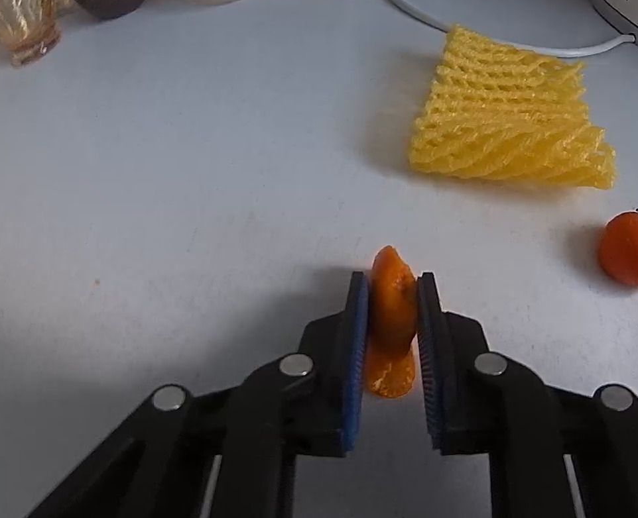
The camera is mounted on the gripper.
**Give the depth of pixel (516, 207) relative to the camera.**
Its depth is about 15.9 cm.

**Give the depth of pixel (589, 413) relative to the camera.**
Its depth is about 6.2 cm.

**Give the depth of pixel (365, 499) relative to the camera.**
Its depth is about 11.1 cm.

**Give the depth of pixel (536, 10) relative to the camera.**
Its depth is about 24.8 cm.

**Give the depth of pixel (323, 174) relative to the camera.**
Its depth is about 17.0 cm.

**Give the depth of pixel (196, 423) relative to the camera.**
Its depth is about 7.2 cm.

